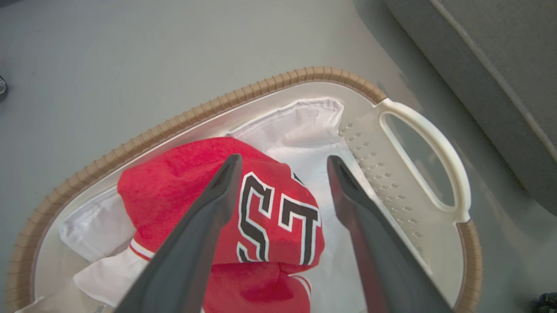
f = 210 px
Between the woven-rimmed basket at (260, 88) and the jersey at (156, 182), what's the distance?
Around 10.0 centimeters, point to point.
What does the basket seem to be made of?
Mostly pale plastic
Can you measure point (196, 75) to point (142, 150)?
20.9 centimeters
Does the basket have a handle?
Yes, there's a pale handle on its right side.
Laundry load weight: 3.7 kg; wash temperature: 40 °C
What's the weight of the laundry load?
3.7 kg
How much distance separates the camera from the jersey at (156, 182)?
The jersey at (156, 182) sits about 14.0 centimeters away.
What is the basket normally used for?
Holding or carrying laundry
